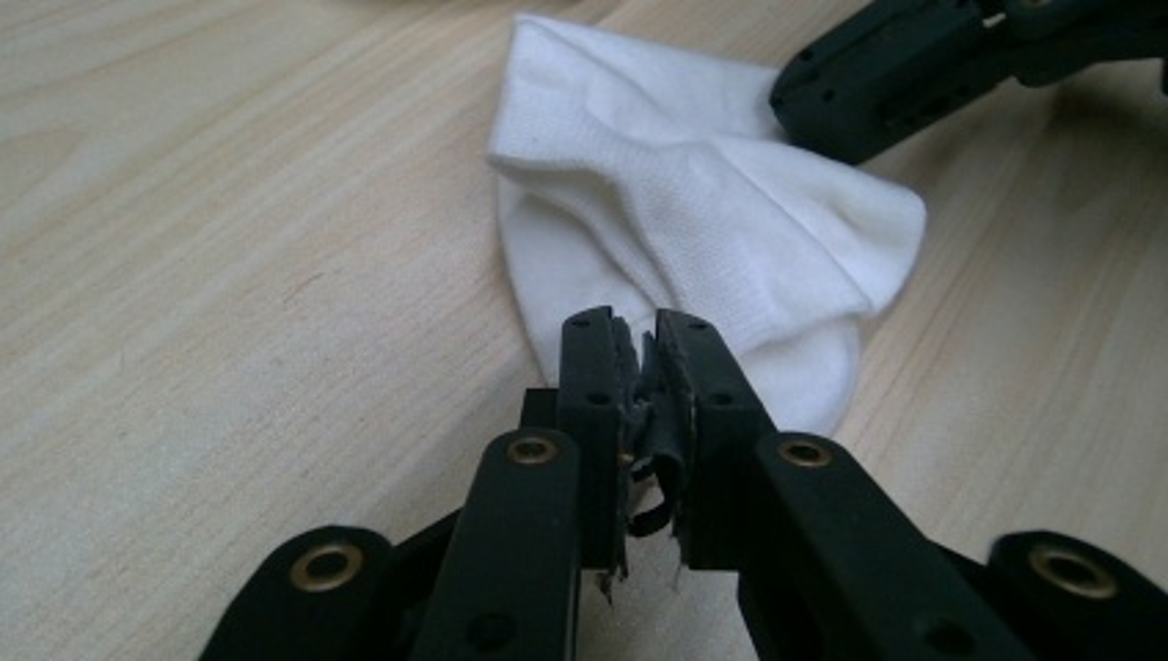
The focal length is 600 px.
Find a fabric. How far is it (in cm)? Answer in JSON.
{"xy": [670, 213], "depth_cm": 10.2}
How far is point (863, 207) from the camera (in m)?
0.119
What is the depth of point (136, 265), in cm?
11.2
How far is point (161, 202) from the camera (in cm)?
11.9
